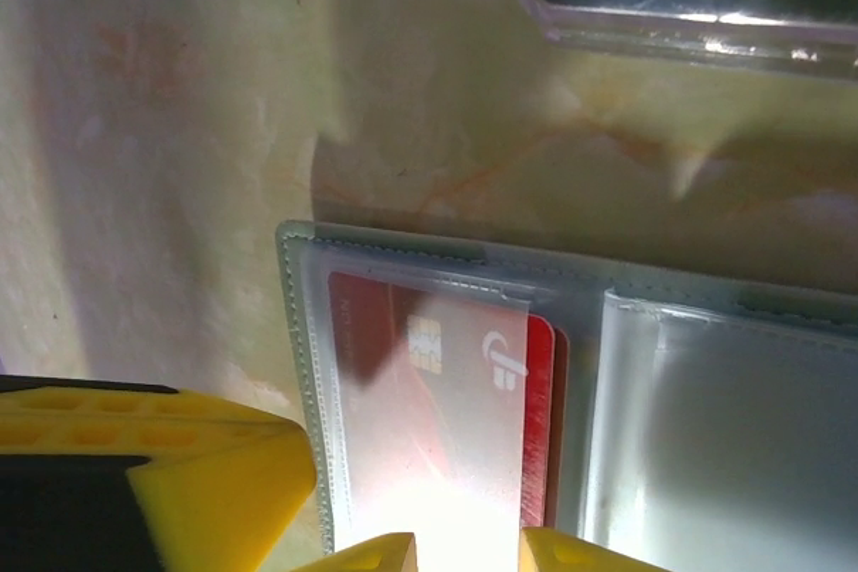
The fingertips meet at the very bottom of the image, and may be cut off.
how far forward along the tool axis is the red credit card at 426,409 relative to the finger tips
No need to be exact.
3 cm
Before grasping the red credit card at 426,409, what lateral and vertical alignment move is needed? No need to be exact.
1 cm to the left; 1 cm up
